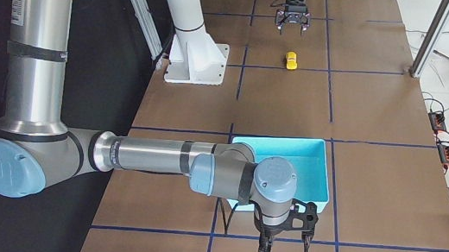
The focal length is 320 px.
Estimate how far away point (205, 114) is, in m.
1.313
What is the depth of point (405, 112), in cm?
132.0
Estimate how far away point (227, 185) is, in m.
0.567
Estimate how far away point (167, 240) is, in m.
1.010
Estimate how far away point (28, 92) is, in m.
0.570
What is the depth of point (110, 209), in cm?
107.3
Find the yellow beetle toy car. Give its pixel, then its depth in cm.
(291, 56), 147.1 cm
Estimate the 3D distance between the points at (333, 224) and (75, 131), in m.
0.776
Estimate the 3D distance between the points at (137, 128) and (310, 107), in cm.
70.4
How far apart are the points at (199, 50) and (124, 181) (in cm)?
62.0
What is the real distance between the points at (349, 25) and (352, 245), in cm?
116.2
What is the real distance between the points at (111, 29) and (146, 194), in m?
0.659
